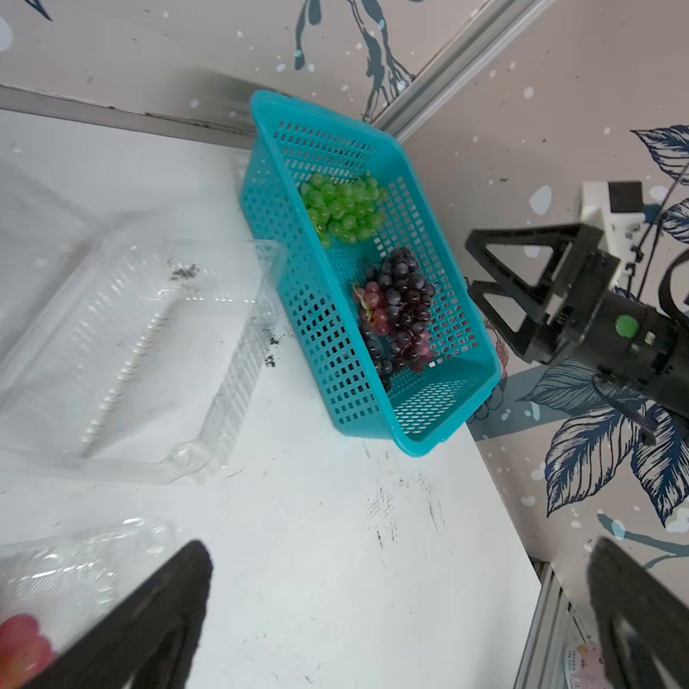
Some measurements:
* **in-hand camera vertical offset from the gripper's centerline to the turquoise basket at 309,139:** 3.0 inches up.
* **tool tip to the turquoise basket along axis:** 16.6 inches.
* **fingertips to the container at 121,388:** 10.9 inches.
* **lateral gap from the gripper to the turquoise basket:** 3.9 inches to the left.
